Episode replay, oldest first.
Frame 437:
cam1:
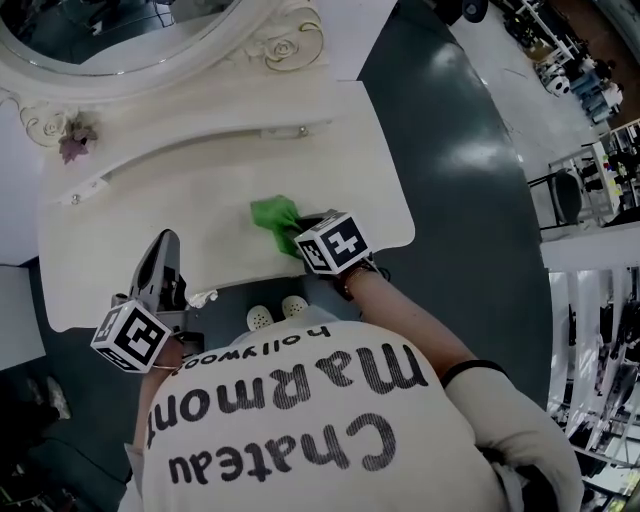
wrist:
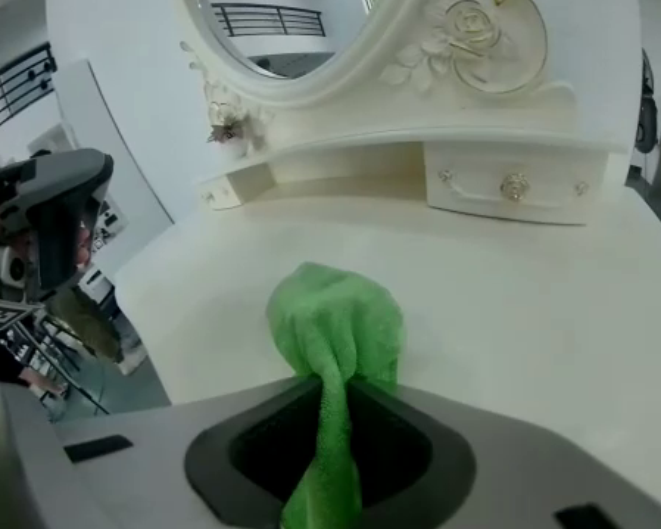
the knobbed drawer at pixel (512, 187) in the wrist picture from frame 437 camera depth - 5.8 inches.
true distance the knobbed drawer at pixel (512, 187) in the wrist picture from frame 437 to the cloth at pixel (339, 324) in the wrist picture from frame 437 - 7.1 inches.
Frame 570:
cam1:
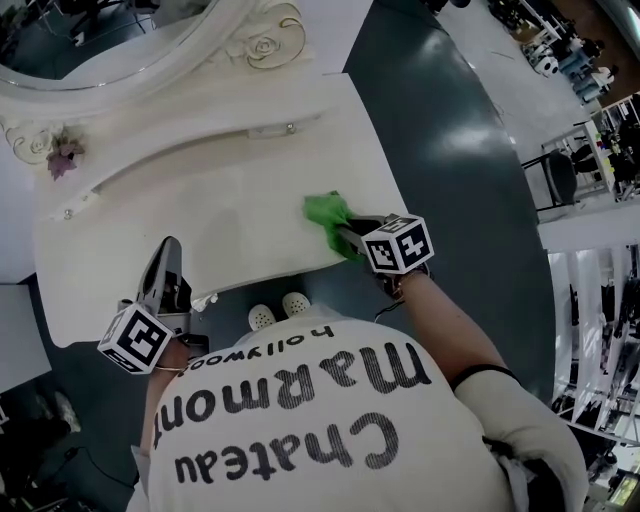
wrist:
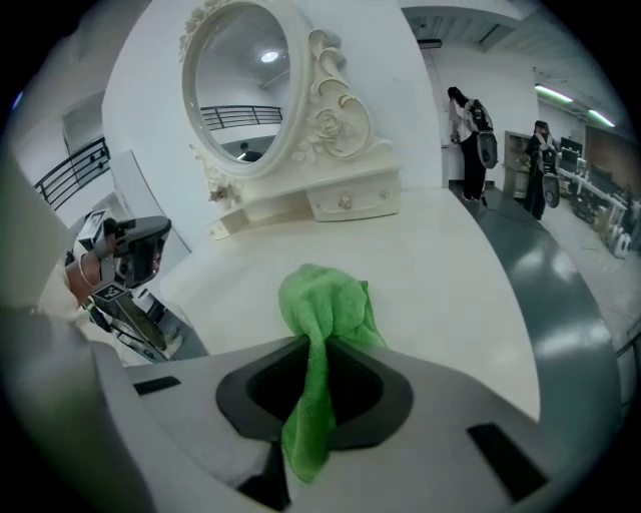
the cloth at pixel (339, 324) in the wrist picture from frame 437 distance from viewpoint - 4.4 inches.
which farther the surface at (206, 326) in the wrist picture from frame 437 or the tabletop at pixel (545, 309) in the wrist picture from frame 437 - The surface at (206, 326) in the wrist picture from frame 437.
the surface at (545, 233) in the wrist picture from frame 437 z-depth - 6.0 inches.
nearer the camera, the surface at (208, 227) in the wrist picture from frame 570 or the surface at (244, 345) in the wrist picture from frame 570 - The surface at (244, 345) in the wrist picture from frame 570.
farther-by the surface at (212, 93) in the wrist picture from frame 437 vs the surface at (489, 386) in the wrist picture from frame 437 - 12.5 inches.
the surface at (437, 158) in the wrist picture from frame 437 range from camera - 7.5 inches.
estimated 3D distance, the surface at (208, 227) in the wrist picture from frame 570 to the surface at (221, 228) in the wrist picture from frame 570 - 3.3 inches.
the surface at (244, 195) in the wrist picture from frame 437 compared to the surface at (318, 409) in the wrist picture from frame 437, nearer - The surface at (318, 409) in the wrist picture from frame 437.
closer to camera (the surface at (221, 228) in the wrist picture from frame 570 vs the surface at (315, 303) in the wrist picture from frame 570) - The surface at (315, 303) in the wrist picture from frame 570.
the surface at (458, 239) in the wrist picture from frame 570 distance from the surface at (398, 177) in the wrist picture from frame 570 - 5.2 inches.
